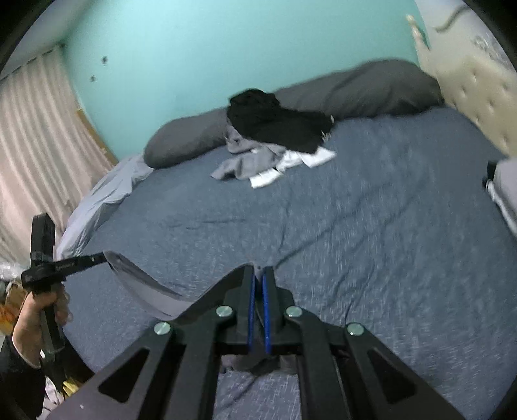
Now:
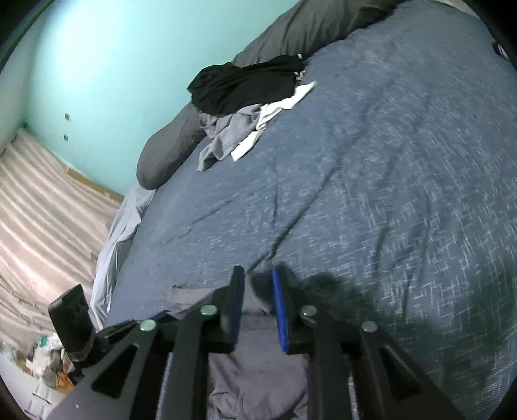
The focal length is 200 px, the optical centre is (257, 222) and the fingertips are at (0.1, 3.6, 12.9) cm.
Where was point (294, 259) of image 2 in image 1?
[289, 275]
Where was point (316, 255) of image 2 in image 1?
[304, 276]
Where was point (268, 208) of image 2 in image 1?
[276, 237]
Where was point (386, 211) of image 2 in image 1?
[349, 265]
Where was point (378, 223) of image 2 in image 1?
[343, 269]
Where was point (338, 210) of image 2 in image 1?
[323, 255]
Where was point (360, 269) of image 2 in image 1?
[327, 290]
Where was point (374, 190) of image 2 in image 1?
[346, 251]
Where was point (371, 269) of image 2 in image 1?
[333, 292]
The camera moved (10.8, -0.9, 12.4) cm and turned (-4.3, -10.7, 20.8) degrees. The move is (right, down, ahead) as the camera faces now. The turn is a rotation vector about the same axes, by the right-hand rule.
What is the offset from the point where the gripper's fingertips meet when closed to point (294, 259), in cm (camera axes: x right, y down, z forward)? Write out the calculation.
In image 1: (289, 275)
Lens distortion: small
Without the rotation = (289, 275) rotated by (4.3, 10.7, -20.8) degrees = (343, 240)
Disparity in x = 343 - 294 = 49 px
Pixels from centre = 343 - 257 = 86 px
Depth = (focal length * move right - pixels from centre * move ahead) / disparity = (200 * 10.8 - 86 * 12.4) / 49 = (2160 - 1066.4) / 49 = 1093.6 / 49 = 22.3 cm
Right of the camera = (x - centre x) * depth / focal length = (294 - 257) * 22.3 / 200 = 4.1 cm
Down from the camera = (y - centre y) * depth / focal length = (259 - 222) * 22.3 / 200 = 4.1 cm
From the fingertips = (right, down, depth) - fingertips = (4.1, 4.1, 22.3) - (0.1, 3.6, 12.9) = (4.0, 0.5, 9.4) cm
Between the fingers? no
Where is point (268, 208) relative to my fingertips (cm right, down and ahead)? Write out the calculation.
In image 1: (276, 237)
Lens distortion: small
Without the rotation = (276, 237) rotated by (4.3, 10.7, -20.8) degrees = (316, 208)
Disparity in x = 316 - 268 = 48 px
Pixels from centre = 316 - 257 = 59 px
Depth = (focal length * move right - pixels from centre * move ahead) / disparity = (200 * 10.8 - 59 * 12.4) / 48 = (2160 - 731.6) / 48 = 1428.4 / 48 = 29.8 cm
Right of the camera = (x - centre x) * depth / focal length = (268 - 257) * 29.8 / 200 = 1.6 cm
Down from the camera = (y - centre y) * depth / focal length = (208 - 222) * 29.8 / 200 = -2.1 cm
From the fingertips = (right, down, depth) - fingertips = (1.6, -2.1, 29.8) - (0.1, 3.6, 12.9) = (1.5, -5.7, 16.9) cm
Between the fingers? no
